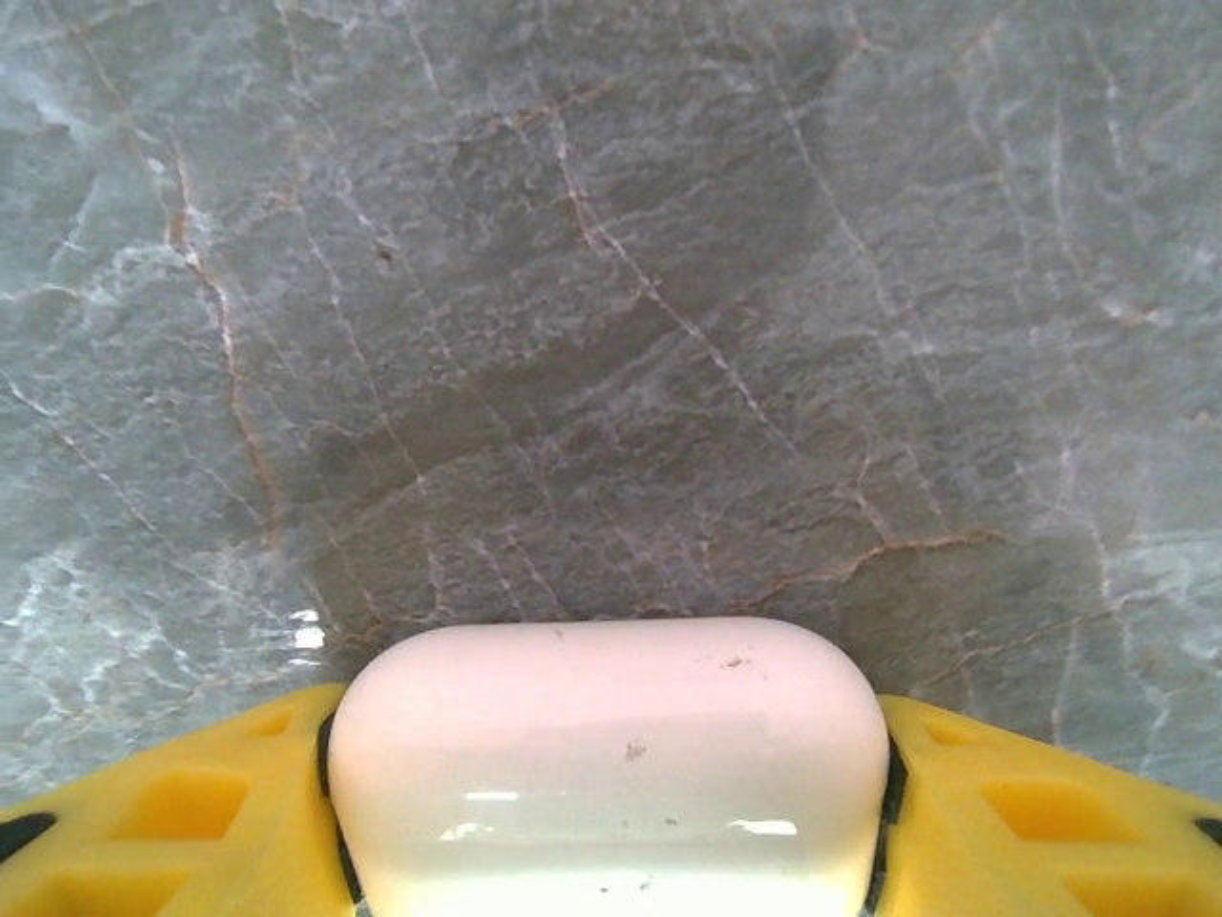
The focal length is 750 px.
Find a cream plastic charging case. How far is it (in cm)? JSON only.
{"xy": [608, 768], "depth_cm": 6.9}
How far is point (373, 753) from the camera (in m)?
0.071
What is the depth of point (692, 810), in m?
0.069
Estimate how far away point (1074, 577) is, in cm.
8.4
